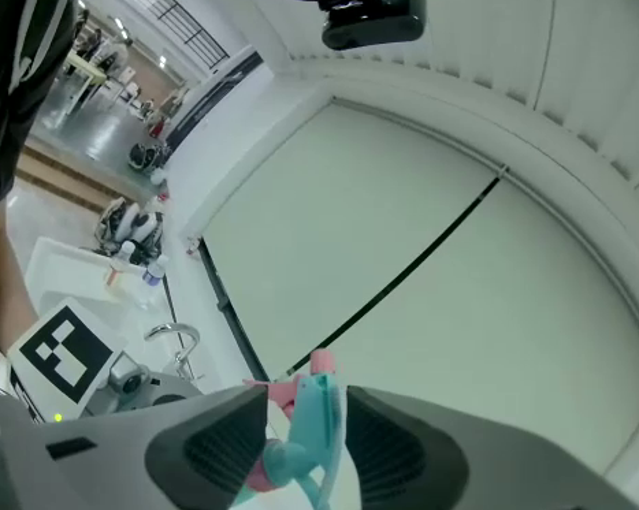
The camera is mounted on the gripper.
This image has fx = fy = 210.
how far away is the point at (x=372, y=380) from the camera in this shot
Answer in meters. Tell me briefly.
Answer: Estimated at 0.94 meters.
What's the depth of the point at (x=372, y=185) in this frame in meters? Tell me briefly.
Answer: 1.38 meters or so.
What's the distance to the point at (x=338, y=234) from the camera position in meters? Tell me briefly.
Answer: Looks like 1.36 meters.
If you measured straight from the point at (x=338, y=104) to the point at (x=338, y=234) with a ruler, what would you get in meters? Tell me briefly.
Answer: Somewhere around 1.48 meters.
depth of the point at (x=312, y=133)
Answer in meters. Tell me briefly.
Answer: Somewhere near 1.87 meters.
